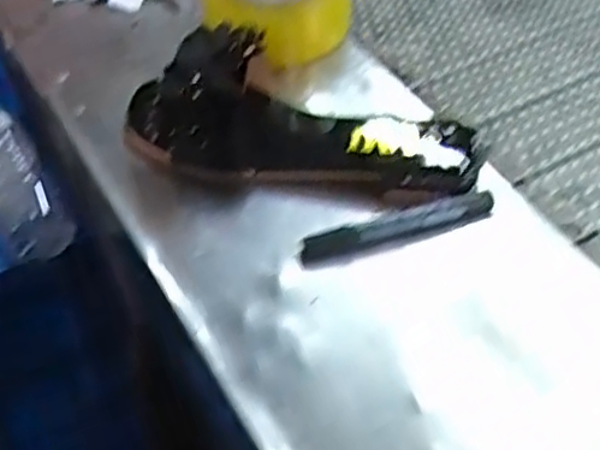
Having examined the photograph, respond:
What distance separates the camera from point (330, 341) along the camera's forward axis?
18.38 inches

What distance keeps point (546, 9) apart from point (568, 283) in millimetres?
344

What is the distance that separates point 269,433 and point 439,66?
0.39m

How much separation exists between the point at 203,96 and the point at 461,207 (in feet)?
0.63

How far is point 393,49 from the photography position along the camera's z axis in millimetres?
701

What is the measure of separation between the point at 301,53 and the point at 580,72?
25.1cm

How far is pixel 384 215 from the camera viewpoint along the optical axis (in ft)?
1.68

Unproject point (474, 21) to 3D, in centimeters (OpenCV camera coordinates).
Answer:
(16.5, -19.2, 72.7)

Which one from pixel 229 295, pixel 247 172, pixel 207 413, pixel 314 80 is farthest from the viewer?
pixel 207 413

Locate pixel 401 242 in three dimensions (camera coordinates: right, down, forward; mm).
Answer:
(67, 12, 512)

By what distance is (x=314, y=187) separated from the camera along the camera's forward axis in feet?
1.75

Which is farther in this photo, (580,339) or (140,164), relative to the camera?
(140,164)

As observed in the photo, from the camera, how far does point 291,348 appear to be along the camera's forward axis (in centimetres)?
46.3

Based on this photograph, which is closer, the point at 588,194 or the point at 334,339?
the point at 334,339

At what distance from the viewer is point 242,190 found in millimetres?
539

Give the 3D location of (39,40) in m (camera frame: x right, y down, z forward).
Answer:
(-0.223, -0.157, 0.654)

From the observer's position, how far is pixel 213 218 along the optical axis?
524 mm

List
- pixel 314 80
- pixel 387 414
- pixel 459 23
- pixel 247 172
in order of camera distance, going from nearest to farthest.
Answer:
pixel 387 414
pixel 247 172
pixel 314 80
pixel 459 23

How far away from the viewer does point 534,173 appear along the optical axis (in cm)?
59.3

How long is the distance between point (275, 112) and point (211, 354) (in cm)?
20.3

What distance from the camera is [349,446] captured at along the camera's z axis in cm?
42.5

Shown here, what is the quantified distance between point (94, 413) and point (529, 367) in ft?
1.95

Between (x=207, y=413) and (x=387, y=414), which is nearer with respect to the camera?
(x=387, y=414)
